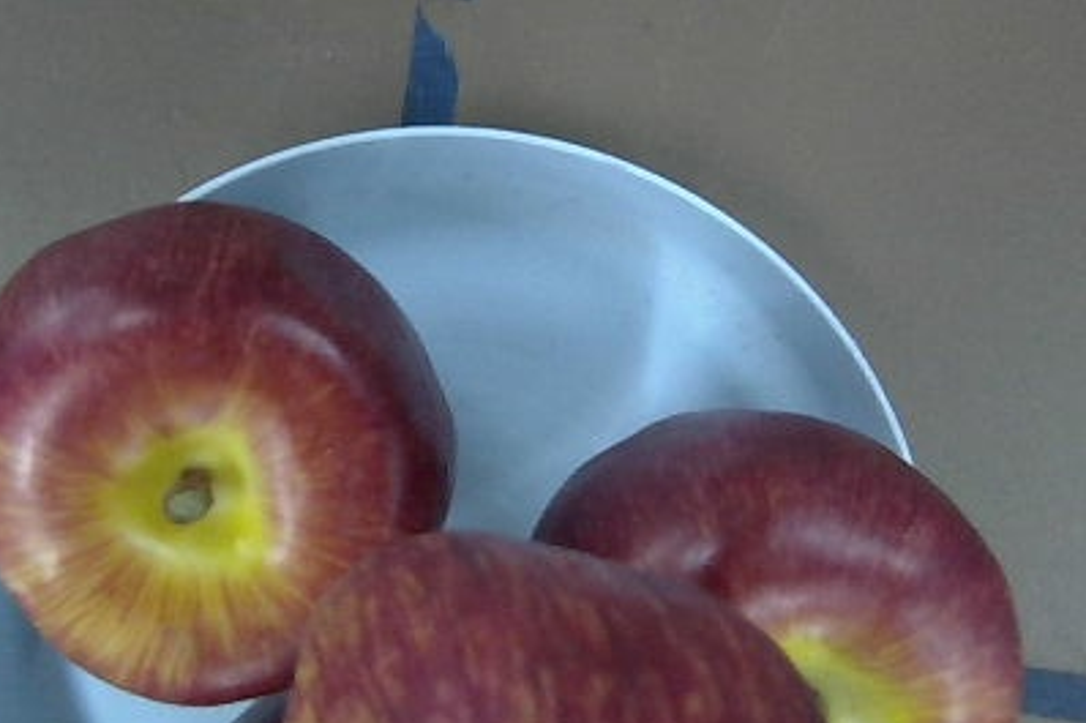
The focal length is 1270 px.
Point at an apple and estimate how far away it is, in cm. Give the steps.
Position in the image: (203, 416)
Endpoints: (24, 610), (357, 260)
Size in the image = √((357 − 24)² + (610 − 260)²) = 483 px
Real size ≈ 7.1 cm
Distance from the camera = focal length × real size / size in the image = 1270 × 7.1 / 483 = 18.7 cm
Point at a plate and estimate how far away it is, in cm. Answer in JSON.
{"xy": [585, 304], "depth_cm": 23.8}
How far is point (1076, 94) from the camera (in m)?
0.24
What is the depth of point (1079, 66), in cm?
23.8
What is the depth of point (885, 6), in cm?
23.7
